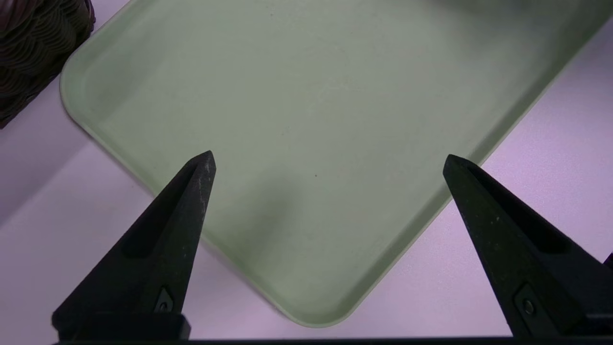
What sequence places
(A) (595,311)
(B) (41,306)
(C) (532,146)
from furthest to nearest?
(C) (532,146), (B) (41,306), (A) (595,311)

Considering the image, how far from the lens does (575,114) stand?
0.847ft

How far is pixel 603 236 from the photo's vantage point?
256 mm

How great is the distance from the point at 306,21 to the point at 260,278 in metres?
0.20

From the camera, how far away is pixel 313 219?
0.770ft

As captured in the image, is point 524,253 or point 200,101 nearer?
point 524,253

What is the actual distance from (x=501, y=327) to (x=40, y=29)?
1.215 feet

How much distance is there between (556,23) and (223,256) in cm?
33.1

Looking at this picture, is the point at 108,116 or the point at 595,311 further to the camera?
the point at 108,116

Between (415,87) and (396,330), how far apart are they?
0.19m

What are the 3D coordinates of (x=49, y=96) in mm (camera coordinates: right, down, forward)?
(-190, -58, 226)

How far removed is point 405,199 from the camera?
0.790 ft

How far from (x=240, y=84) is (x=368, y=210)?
137 mm

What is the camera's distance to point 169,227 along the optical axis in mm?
81

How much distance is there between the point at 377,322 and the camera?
0.24 meters

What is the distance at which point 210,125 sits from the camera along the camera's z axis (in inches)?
9.12

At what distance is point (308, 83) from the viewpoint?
0.783ft

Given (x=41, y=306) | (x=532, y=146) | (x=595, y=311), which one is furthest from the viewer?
(x=532, y=146)

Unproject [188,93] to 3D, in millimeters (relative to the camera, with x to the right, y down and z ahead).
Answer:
(-88, -61, 231)

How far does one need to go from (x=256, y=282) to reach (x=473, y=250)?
0.569 ft

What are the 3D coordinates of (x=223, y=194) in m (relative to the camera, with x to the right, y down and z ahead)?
(-0.062, 0.015, 0.230)

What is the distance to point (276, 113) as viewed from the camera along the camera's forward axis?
0.774ft

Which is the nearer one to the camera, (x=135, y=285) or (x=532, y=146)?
(x=135, y=285)
